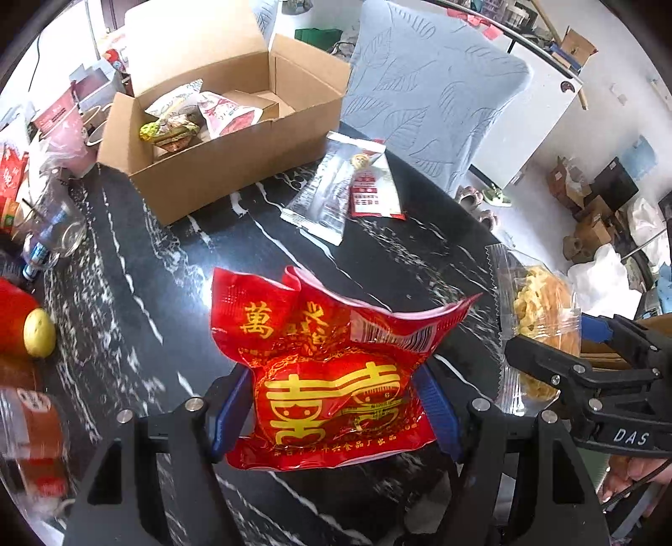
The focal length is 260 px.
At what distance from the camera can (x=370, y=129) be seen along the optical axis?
0.564m

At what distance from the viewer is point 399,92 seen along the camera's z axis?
48.0cm

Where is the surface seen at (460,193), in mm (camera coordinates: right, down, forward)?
(698, -503, 1252)

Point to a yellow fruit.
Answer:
(38, 332)

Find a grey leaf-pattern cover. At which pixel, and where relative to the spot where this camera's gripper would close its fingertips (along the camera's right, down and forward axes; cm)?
(432, 96), offset (22.6, -46.8, 31.8)

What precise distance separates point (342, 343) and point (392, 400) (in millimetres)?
31

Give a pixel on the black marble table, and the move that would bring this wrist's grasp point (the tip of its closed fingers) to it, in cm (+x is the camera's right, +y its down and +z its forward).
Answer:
(138, 302), offset (-19.9, -1.6, 7.7)

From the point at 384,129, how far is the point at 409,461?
0.654 metres

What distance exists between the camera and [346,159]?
0.233 meters

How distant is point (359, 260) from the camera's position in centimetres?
25.0

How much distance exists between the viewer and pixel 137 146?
20.7cm

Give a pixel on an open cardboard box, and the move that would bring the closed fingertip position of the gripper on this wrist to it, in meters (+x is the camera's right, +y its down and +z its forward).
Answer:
(235, 164), offset (-0.100, -0.156, 0.097)

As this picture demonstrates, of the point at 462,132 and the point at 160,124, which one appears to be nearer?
the point at 160,124

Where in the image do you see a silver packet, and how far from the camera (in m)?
(323, 193), 0.230 m

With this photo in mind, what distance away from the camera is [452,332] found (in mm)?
232

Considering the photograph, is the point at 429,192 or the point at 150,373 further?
the point at 429,192

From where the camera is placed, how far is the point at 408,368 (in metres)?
0.099

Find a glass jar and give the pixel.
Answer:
(54, 227)

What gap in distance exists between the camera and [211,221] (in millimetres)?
249

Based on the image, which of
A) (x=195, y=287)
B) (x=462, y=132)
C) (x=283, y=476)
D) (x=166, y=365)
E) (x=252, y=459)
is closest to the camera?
(x=252, y=459)

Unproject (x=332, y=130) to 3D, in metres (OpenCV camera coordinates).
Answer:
(-0.003, -0.178, 0.262)

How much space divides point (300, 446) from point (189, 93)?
0.409m

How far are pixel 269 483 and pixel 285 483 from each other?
0.014 meters
